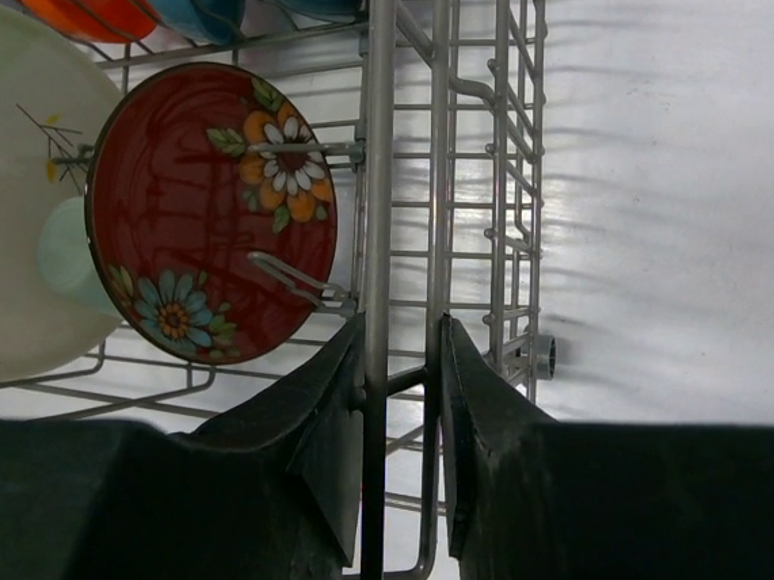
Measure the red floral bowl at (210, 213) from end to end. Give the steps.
Real span ≈ 15.2 cm
Edge pixels: (212, 64), (212, 363)
Span in pixels = 363 − 64 = 299 px
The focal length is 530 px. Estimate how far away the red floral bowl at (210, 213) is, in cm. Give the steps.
Depth = focal length × real span ÷ span in pixels = 530 × 15.2 ÷ 299 = 26.9 cm
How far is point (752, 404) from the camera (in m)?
0.295
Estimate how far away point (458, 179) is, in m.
0.348
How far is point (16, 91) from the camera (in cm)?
31.3
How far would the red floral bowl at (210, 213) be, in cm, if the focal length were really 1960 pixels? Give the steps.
Depth = focal length × real span ÷ span in pixels = 1960 × 15.2 ÷ 299 = 99.6 cm
